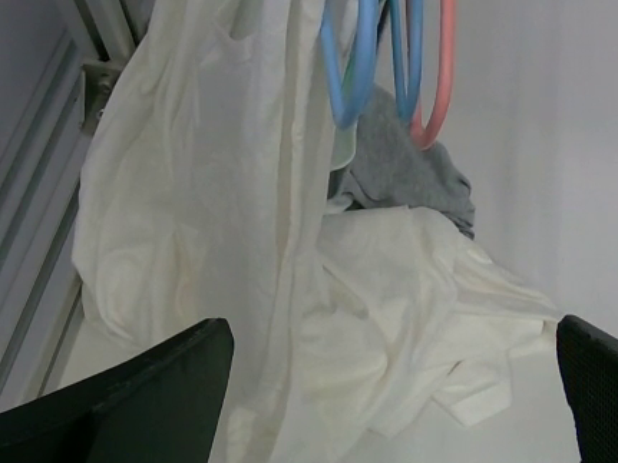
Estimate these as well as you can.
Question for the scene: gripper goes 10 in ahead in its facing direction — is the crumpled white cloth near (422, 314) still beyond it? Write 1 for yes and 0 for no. 0
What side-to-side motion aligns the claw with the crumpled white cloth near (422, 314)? Best guess: 24 mm right.
